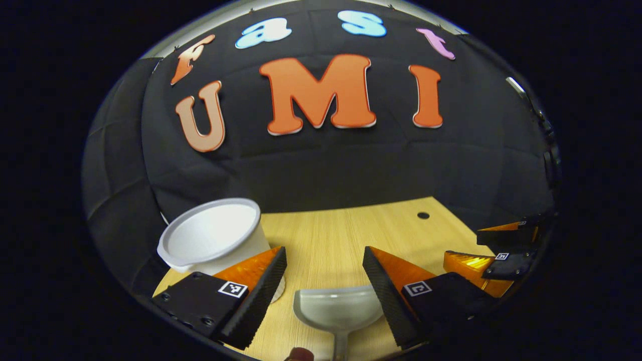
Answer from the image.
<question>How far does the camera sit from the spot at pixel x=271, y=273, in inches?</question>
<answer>3.6 in</answer>
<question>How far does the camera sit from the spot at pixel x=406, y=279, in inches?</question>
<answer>2.8 in</answer>
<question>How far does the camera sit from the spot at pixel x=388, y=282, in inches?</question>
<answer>2.8 in</answer>
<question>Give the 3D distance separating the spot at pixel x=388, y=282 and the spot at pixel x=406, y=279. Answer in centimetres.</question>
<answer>1.2 cm</answer>
